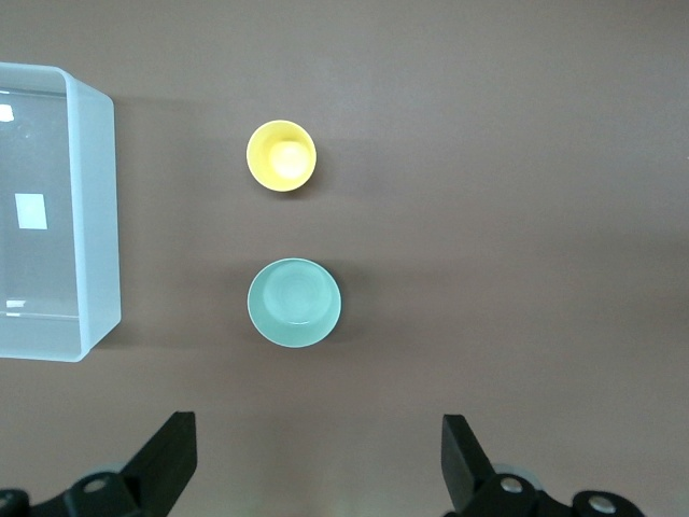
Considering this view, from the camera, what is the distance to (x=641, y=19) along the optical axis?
1.703 ft

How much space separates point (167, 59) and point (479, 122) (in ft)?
1.32

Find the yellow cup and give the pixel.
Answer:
[281,157]

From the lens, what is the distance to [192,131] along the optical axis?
534 mm

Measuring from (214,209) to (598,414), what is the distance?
0.65 metres

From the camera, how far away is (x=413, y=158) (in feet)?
1.80

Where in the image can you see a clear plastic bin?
(97,215)

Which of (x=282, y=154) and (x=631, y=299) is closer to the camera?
(x=282, y=154)

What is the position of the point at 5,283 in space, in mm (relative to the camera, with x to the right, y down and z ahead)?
(-470, 28, 568)

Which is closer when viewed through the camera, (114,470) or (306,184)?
(306,184)

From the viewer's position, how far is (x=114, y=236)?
1.814 ft

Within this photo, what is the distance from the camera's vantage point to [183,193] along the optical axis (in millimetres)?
551

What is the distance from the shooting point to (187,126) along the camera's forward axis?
0.53 meters

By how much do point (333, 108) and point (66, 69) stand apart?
335 millimetres

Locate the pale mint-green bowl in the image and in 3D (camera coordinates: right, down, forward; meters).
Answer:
[294, 303], at (-0.075, 0.056, 0.587)

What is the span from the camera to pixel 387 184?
0.56 metres

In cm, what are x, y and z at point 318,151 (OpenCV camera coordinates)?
(-3.9, -14.6, 54.4)

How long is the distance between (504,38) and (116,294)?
61.1cm

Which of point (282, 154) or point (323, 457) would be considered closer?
point (282, 154)

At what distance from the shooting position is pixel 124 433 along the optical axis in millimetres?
626
